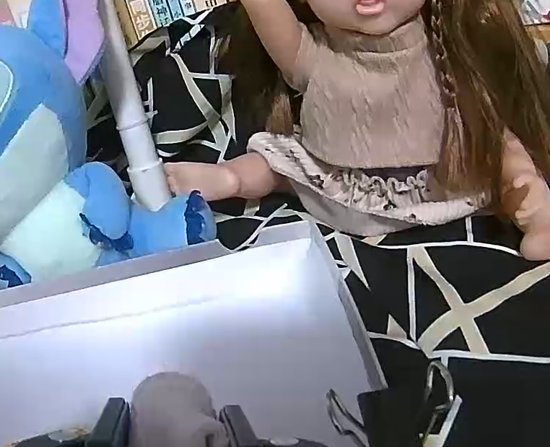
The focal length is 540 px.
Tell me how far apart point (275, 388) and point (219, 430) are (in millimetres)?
80

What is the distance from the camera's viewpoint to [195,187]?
1.020 feet

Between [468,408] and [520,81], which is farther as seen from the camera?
[520,81]

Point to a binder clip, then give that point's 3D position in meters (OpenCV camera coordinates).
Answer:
(403, 411), at (0.041, 0.056, 0.155)

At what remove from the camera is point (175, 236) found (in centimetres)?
26.8

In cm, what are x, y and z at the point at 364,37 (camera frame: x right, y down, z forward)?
(5.0, -9.7, 27.0)

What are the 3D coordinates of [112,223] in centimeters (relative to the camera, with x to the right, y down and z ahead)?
(-8.3, -0.1, 26.9)

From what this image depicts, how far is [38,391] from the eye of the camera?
0.754 feet

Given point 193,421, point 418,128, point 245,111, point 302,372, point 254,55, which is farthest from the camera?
point 245,111

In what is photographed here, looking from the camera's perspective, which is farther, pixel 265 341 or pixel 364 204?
pixel 364 204

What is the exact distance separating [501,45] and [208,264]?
19.2 centimetres

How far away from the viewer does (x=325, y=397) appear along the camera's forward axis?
0.667ft

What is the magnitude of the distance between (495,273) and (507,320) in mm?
37

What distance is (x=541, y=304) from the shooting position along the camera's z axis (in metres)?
0.237

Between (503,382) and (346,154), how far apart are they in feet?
0.514

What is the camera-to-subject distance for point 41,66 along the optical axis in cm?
24.6

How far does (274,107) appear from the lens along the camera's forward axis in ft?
1.130

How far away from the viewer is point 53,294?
25.9 cm
